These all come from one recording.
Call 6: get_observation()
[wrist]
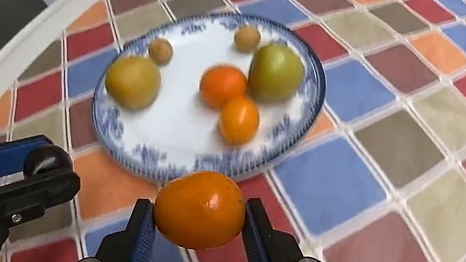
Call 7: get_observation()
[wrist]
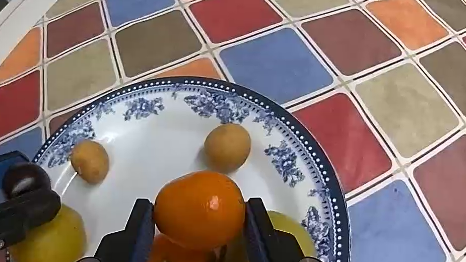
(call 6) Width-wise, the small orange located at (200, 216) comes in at 0.035 m.
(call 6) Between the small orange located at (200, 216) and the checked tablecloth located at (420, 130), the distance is 0.230 m.
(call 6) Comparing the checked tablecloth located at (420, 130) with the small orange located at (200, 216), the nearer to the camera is the small orange.
